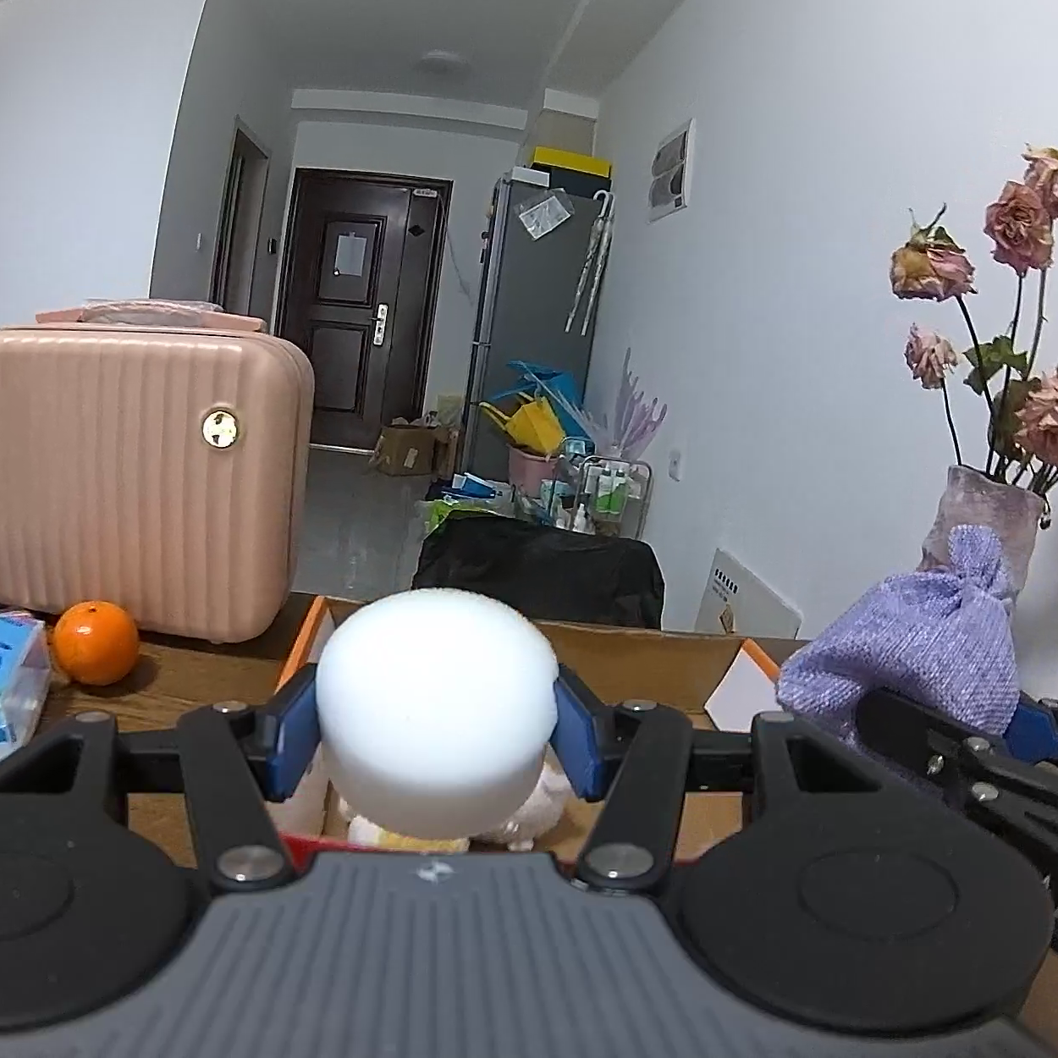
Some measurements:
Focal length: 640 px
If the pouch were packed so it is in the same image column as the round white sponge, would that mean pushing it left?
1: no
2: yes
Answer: 2
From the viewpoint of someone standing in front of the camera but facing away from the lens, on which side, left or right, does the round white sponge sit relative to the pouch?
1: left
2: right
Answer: 1
